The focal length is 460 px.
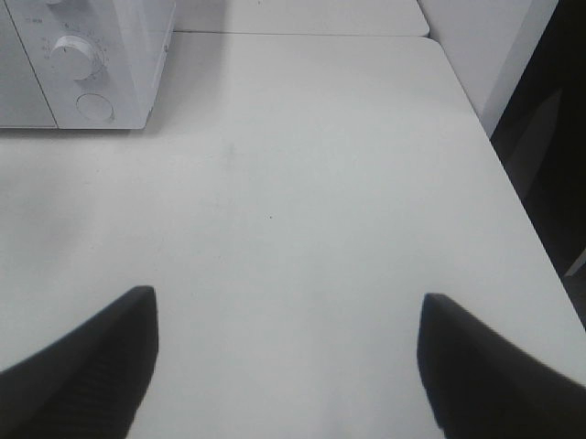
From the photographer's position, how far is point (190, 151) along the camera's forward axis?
503 mm

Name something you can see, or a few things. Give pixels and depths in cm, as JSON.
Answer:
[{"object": "white table", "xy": [302, 183], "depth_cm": 48.0}]

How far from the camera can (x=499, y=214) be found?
0.464m

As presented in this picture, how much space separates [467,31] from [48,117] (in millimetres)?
516

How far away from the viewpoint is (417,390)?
0.342 metres

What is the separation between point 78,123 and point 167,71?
0.511 ft

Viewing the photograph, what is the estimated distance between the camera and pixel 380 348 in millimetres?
363

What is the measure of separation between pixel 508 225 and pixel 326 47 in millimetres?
361

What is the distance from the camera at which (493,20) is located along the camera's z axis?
1.774ft

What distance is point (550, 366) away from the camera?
361mm

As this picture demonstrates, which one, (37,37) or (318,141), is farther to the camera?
(318,141)

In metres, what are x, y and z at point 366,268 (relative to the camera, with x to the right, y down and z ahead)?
(0.066, 0.059, 0.412)

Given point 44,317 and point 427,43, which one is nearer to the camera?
point 44,317

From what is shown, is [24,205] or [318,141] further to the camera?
[318,141]

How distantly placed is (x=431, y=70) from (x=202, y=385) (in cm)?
50.3

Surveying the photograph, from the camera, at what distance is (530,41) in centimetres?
50.6

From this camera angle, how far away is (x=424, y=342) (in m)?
0.118

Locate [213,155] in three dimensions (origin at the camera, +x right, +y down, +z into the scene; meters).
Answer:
(-0.087, -0.053, 0.502)
